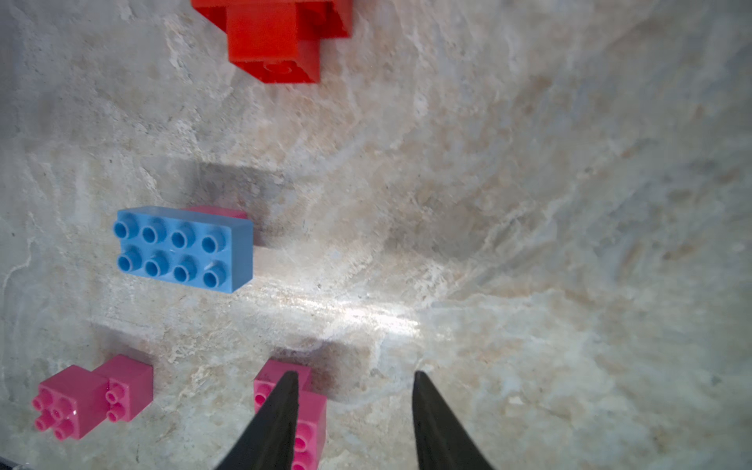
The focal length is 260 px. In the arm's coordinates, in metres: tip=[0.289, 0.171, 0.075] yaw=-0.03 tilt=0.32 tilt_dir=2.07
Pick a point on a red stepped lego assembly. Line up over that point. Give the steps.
Red stepped lego assembly: at (275, 31)
Spot straight below the gripper: (379, 305)
Error right in the image ≈ -0.042 m
Error up in the image ≈ 0.125 m
Image right, in the arm's axes = (cos(yaw), sin(yaw)) = (cos(-0.03), sin(-0.03)) = (1.000, -0.030)
Image up, in the arm's axes = (-sin(yaw), cos(yaw)) = (0.030, 1.000)
Move = error right · image right + error up · image up = -0.042 · (1.000, -0.030) + 0.125 · (0.030, 1.000) = (-0.038, 0.126) m
Target = tip + move = (0.289, 0.171) + (-0.038, 0.126) = (0.251, 0.297) m
Length of the move = √((-0.038)² + 0.126²) = 0.132 m
Lined up to begin with (within 0.02 m)? 0.132 ≥ 0.02, so no
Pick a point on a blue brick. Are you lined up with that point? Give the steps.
Blue brick: at (181, 247)
Spot straight below the gripper: (379, 305)
Error right in the image ≈ -0.091 m
Error up in the image ≈ 0.039 m
Image right, in the arm's axes = (cos(yaw), sin(yaw)) = (cos(-0.03), sin(-0.03)) = (1.000, -0.030)
Image up, in the arm's axes = (-sin(yaw), cos(yaw)) = (0.030, 1.000)
Move = error right · image right + error up · image up = -0.091 · (1.000, -0.030) + 0.039 · (0.030, 1.000) = (-0.090, 0.042) m
Target = tip + move = (0.289, 0.171) + (-0.090, 0.042) = (0.199, 0.213) m
Length of the move = √((-0.090)² + 0.042²) = 0.099 m
Lined up (within 0.02 m)? 0.099 ≥ 0.02, so no
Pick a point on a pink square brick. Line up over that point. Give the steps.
Pink square brick: at (71, 405)
Spot straight below the gripper: (379, 305)
Error right in the image ≈ -0.197 m
Error up in the image ≈ -0.067 m
Image right, in the arm's axes = (cos(yaw), sin(yaw)) = (cos(-0.03), sin(-0.03)) = (1.000, -0.030)
Image up, in the arm's axes = (-sin(yaw), cos(yaw)) = (0.030, 1.000)
Move = error right · image right + error up · image up = -0.197 · (1.000, -0.030) + (-0.067) · (0.030, 1.000) = (-0.199, -0.061) m
Target = tip + move = (0.289, 0.171) + (-0.199, -0.061) = (0.090, 0.110) m
Length of the move = √((-0.199)² + (-0.061)²) = 0.208 m
Lined up to begin with (within 0.02 m)? 0.208 ≥ 0.02, so no
